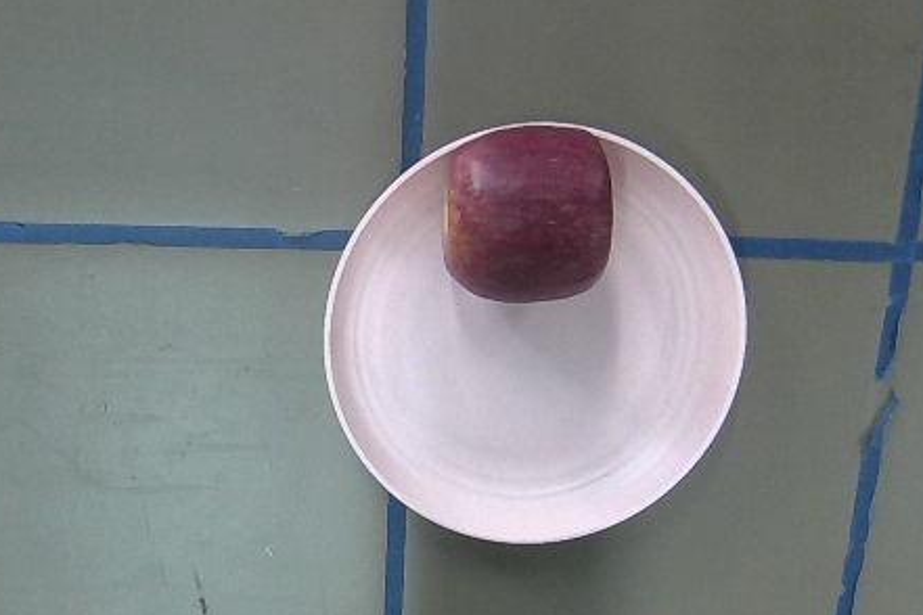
Q1. depth from camera for the apple
A1. 39.2cm

Q2. Hey, how wide's the apple?
A2. 6.7cm

